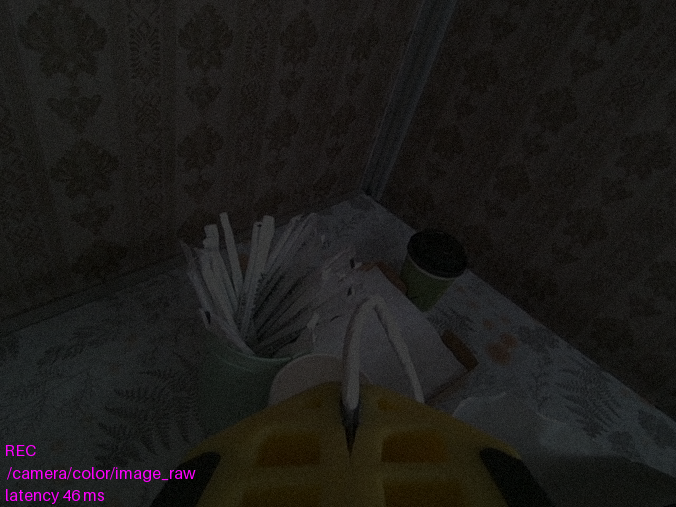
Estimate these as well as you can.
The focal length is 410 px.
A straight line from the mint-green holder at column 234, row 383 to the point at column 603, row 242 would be 611 mm long.
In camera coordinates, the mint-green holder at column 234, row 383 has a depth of 356 mm.
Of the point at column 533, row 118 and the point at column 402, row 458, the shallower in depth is the point at column 402, row 458.
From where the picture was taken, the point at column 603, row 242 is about 658 mm away.
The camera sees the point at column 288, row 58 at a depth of 556 mm.
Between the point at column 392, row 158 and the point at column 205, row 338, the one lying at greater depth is the point at column 392, row 158.
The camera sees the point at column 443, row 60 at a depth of 735 mm.
